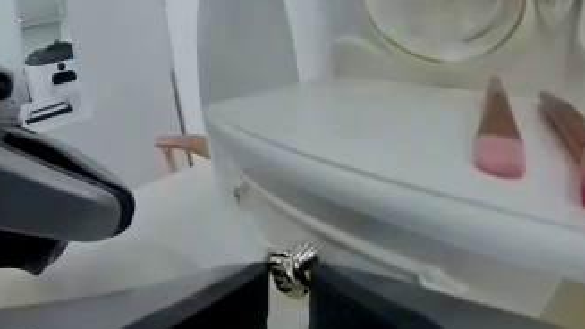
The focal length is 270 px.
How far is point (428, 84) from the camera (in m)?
0.174
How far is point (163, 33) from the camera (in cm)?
71.4
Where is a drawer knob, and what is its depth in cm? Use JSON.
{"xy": [294, 269], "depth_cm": 8.7}
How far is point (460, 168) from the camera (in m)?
0.072
